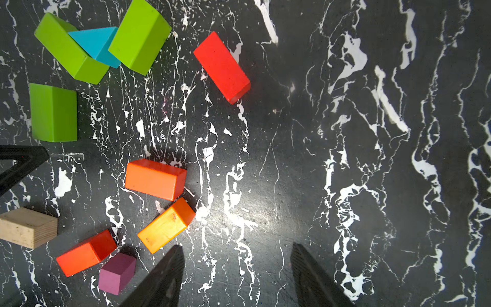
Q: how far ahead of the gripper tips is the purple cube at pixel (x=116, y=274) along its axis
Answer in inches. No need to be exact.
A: 3 inches ahead.
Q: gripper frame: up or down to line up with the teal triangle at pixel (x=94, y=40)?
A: For pointing at the teal triangle at pixel (x=94, y=40), the required vertical shift in the end effector's frame is up.
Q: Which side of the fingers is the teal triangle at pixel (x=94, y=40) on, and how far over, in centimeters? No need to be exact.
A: 15 centimeters to the left, roughly.
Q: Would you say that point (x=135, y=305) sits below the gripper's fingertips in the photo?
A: Yes.
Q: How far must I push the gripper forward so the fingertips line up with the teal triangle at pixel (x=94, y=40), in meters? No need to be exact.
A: Looks like 0.15 meters.
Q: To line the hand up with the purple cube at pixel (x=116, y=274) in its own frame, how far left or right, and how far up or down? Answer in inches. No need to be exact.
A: In gripper coordinates, pointing the fingers straight at the purple cube at pixel (x=116, y=274) calls for a shift of 6 inches to the left and 5 inches down.
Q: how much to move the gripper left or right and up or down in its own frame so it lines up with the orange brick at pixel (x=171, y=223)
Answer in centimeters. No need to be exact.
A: Aligning the claw with the orange brick at pixel (x=171, y=223) in the gripper frame takes 8 centimeters to the left and 7 centimeters down.
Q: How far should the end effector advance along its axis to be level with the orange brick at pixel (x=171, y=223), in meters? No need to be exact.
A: It's 0.08 meters.
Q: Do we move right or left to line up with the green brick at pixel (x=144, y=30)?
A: Left.
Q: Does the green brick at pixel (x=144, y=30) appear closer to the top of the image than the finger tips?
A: Yes.
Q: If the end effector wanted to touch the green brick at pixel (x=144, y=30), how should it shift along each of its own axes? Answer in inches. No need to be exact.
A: In the end effector's frame, the offset from the fingertips to the green brick at pixel (x=144, y=30) is 4 inches to the left, 5 inches up and 6 inches forward.
